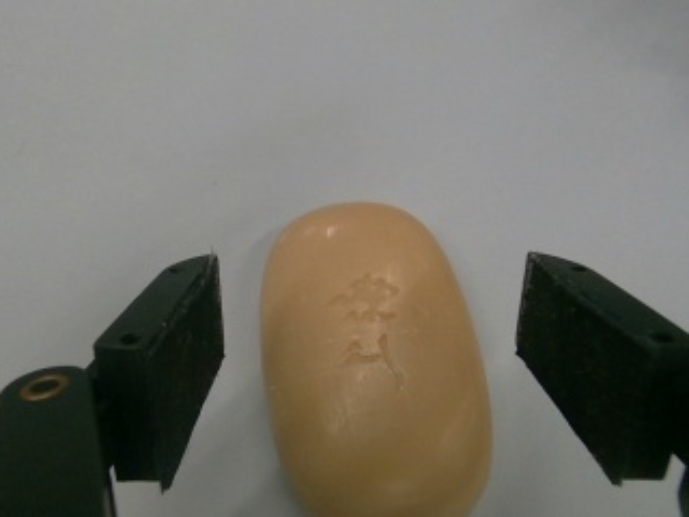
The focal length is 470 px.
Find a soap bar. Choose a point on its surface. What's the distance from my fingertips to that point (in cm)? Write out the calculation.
Where the fingertips would meet: at (365, 285), depth ≈ 11.2 cm
Soap bar: at (371, 356), depth ≈ 11.3 cm
Ahead = object depth - fingertip depth = 11.3 - 11.2 = 0.1 cm
Right of the fingertips ≈ 0.2 cm
Down from the fingertips ≈ 1.7 cm
Distance = √(ahead² + right² + down²) = √(0.1² + 0.2² + 1.7²) = 1.7 cm
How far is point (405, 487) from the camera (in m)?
0.103
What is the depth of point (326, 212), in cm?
13.9
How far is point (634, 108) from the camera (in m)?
0.185
